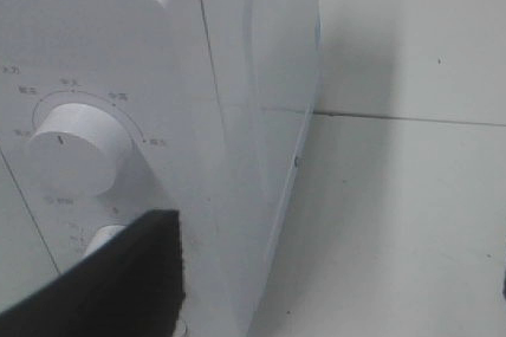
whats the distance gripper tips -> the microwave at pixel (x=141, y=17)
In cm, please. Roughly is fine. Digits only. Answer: 14
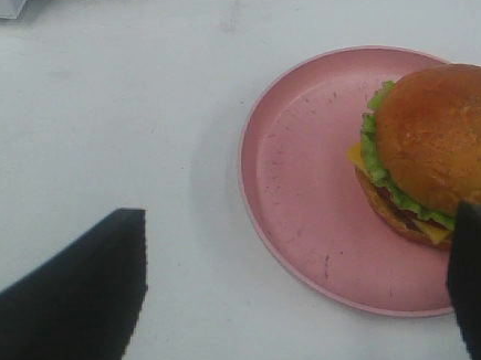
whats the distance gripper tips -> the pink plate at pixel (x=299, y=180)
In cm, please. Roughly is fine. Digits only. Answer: 28
